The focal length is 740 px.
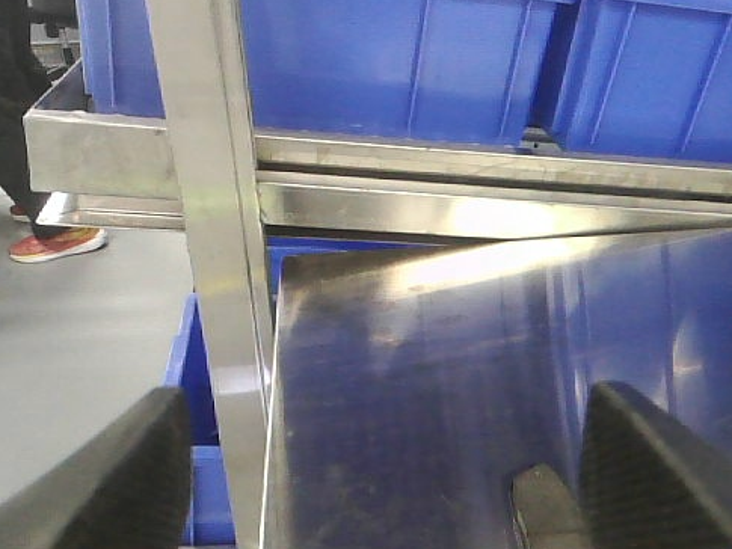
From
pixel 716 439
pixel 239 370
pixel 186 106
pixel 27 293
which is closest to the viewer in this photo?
pixel 716 439

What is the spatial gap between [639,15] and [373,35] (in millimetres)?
250

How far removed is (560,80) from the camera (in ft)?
2.457

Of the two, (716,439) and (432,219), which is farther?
(432,219)

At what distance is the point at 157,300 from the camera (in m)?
1.970

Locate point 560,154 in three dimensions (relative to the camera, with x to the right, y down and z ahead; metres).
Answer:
(0.187, -0.116, 0.711)

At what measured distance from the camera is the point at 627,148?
75.9 centimetres

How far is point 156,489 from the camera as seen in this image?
0.344 ft

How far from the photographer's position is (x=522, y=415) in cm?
47.2

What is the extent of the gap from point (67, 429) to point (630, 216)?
4.213ft

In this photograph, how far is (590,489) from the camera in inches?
4.60

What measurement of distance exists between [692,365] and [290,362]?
280mm

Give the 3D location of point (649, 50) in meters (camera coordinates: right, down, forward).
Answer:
(0.272, -0.216, 0.707)

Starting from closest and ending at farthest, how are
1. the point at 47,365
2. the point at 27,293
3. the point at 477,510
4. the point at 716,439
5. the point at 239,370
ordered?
the point at 477,510
the point at 716,439
the point at 239,370
the point at 47,365
the point at 27,293

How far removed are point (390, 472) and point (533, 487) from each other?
81mm

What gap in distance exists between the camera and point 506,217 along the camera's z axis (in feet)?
2.240

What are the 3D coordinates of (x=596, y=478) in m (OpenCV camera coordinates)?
(0.035, 0.031, 0.114)

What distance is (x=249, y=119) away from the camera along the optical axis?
611 millimetres

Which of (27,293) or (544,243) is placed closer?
(544,243)

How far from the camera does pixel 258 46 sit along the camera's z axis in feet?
2.328

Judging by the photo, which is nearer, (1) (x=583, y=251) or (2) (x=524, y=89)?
(1) (x=583, y=251)

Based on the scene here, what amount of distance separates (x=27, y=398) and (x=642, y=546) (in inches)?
69.28
